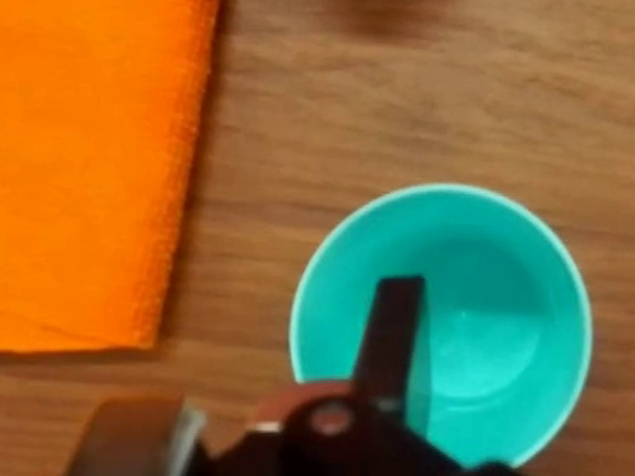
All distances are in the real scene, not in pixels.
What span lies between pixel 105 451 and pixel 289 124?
5.85 inches

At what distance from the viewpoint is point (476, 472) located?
0.10 metres

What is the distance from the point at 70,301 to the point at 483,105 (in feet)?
0.34

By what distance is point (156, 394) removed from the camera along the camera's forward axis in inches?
10.17

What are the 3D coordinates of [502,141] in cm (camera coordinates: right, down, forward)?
(4.3, -2.3, 24.3)

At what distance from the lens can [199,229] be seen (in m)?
0.26

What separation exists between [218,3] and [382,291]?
131 mm

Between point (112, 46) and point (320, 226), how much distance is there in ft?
0.20

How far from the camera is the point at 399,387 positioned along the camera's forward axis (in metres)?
0.13

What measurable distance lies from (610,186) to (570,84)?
2.6 cm

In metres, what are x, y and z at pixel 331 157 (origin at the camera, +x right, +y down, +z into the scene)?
(0.004, -0.019, 0.251)

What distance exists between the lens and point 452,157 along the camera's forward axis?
0.24m

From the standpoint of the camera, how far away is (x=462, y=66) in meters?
0.24

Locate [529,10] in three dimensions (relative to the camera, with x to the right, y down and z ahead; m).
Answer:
(0.050, -0.054, 0.242)

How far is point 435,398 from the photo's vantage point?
24.4cm

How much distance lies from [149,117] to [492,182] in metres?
0.08

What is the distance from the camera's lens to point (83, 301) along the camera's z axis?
0.25 meters

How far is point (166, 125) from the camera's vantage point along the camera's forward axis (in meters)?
0.25
